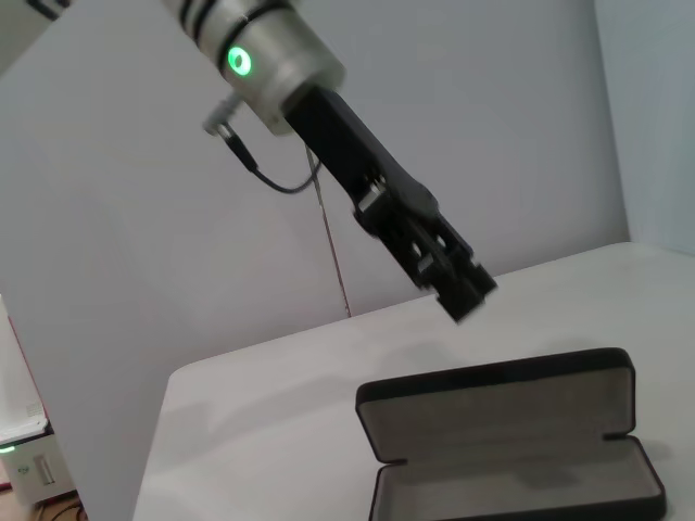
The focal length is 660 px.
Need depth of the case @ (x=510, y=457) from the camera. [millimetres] Approximately 419 mm
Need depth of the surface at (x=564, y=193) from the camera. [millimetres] Approximately 818 mm
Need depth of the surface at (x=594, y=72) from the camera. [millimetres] Approximately 781 mm
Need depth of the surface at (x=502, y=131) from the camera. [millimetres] Approximately 789 mm
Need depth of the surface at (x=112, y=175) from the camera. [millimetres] Approximately 741 mm
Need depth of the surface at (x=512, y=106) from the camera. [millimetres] Approximately 782 mm
